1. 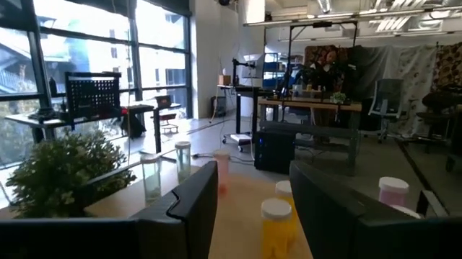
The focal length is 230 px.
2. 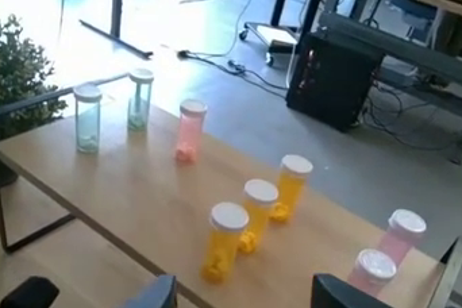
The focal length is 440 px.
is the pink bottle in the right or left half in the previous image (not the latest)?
right
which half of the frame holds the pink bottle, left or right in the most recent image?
right
